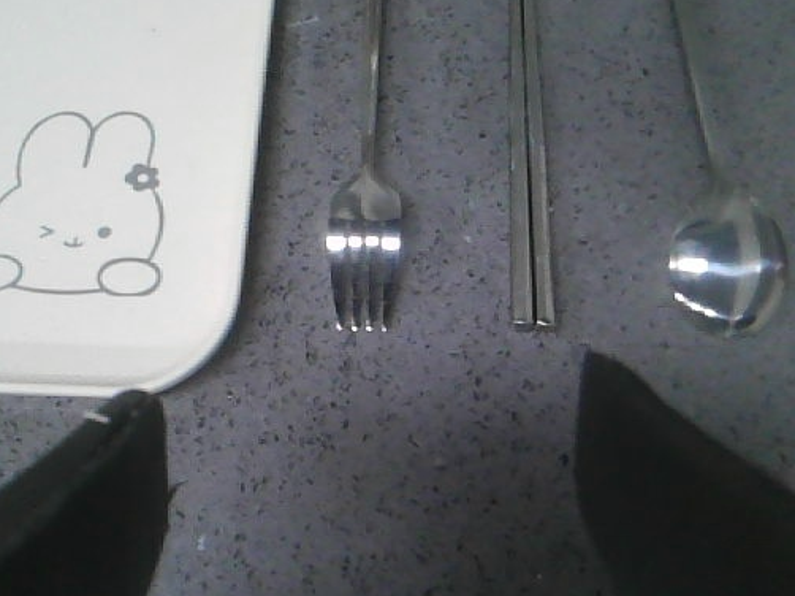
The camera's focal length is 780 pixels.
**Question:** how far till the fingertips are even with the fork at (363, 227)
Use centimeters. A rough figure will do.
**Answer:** 15

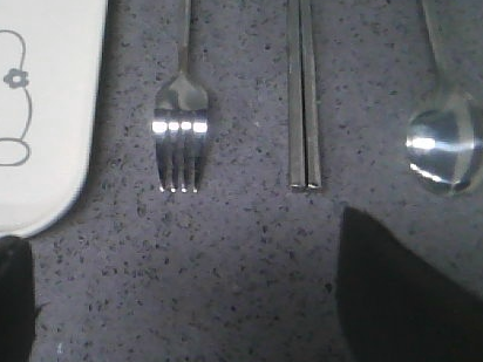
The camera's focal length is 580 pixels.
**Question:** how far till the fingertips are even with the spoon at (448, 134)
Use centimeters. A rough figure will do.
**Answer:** 14

